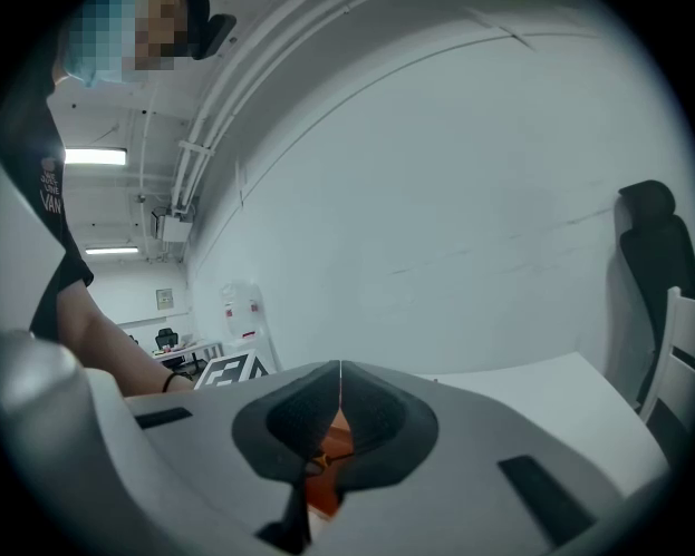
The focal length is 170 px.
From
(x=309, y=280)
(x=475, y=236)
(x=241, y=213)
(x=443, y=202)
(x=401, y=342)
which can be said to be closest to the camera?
(x=475, y=236)

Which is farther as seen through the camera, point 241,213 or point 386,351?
point 241,213

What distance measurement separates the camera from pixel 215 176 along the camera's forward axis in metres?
1.91

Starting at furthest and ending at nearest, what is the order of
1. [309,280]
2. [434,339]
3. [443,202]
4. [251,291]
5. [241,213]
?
1. [241,213]
2. [251,291]
3. [309,280]
4. [434,339]
5. [443,202]

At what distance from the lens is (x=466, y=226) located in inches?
20.45

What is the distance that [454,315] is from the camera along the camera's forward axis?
1.839ft

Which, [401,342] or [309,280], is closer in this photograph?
[401,342]

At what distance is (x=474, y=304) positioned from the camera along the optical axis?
52.1 centimetres

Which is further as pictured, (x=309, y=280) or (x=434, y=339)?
(x=309, y=280)

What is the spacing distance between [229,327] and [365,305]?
110.4 cm

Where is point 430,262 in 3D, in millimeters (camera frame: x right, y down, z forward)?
(313, -59, 601)

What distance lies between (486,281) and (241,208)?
1854 millimetres

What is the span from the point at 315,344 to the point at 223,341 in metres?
1.81

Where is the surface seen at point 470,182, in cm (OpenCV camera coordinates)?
(45.4, -35.3, 49.2)

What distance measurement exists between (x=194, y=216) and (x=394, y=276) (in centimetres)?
337.3

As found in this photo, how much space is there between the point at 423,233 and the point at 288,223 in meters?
0.80

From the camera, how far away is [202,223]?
2.18 meters

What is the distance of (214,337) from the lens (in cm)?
214.0

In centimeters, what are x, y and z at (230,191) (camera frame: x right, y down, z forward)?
(-129.9, -96.5, 151.9)

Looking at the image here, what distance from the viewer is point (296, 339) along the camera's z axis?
1.03m

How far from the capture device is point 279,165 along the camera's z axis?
104.8cm

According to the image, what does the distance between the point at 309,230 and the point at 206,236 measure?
220.8 cm

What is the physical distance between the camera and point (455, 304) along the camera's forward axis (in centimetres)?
55.7
